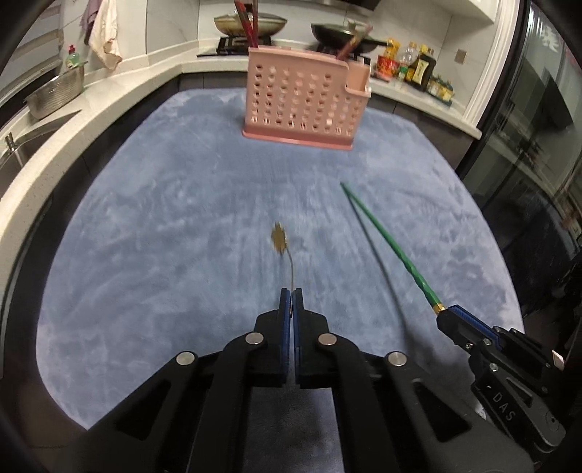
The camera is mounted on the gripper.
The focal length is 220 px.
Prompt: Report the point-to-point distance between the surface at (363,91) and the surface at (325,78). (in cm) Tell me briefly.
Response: Around 8.7 cm, point to point.

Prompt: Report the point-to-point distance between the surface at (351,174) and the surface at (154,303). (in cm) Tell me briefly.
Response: Around 29.7 cm, point to point.

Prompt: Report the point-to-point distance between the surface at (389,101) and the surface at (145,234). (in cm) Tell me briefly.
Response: Around 87.9 cm, point to point.

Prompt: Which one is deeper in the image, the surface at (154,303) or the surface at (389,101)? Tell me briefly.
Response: The surface at (389,101), by depth.

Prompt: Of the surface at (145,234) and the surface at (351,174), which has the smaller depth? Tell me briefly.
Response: Pretty sure it's the surface at (145,234).

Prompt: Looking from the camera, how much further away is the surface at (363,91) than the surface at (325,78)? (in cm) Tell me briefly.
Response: 4.5 cm farther.

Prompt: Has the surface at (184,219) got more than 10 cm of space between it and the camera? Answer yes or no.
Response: Yes.

